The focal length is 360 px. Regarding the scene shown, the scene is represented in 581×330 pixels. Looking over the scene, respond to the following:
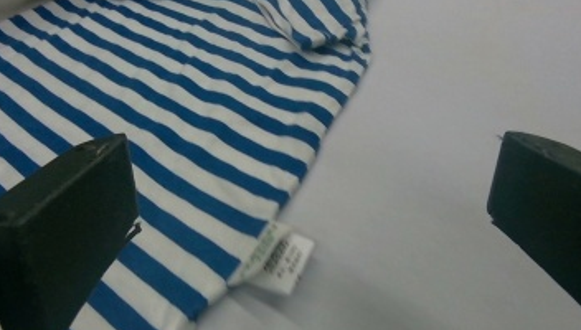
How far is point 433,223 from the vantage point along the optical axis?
0.155 meters

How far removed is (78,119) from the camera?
0.675ft

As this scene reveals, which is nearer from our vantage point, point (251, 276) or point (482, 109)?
point (251, 276)

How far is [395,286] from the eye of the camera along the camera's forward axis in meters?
0.139

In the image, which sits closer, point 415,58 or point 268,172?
point 268,172

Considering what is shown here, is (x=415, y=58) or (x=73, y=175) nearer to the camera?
(x=73, y=175)

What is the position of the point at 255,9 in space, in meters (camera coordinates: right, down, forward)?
(-0.028, -0.121, 0.273)

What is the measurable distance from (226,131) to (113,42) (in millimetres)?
137

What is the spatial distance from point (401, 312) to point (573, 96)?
16.3 centimetres

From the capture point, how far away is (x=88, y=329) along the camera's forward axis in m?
0.133

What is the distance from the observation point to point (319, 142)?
0.607ft

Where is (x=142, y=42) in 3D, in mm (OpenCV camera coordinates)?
(-107, -89, 256)

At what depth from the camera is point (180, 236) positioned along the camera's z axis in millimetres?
156

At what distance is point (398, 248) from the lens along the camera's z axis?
0.487 ft

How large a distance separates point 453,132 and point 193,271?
0.144 m

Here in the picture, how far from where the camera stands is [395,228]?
0.506 feet

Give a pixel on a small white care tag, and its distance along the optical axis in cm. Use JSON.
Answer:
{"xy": [276, 264], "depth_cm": 14.1}

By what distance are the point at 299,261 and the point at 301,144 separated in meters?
0.065
